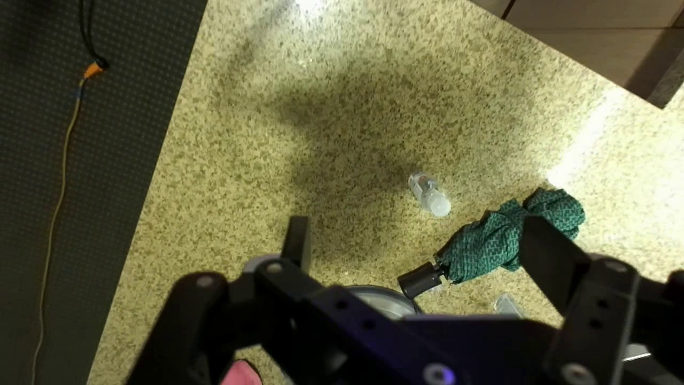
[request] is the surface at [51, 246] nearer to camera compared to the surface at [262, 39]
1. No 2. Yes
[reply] 1
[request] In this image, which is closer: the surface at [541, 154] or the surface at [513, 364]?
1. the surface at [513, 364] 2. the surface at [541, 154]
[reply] 1
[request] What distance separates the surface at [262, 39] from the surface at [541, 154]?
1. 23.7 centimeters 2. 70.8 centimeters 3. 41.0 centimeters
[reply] 3
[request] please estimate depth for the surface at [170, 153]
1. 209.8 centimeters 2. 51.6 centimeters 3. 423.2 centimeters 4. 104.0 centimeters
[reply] 2
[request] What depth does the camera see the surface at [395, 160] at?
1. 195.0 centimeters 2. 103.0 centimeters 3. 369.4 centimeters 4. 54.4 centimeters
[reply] 4
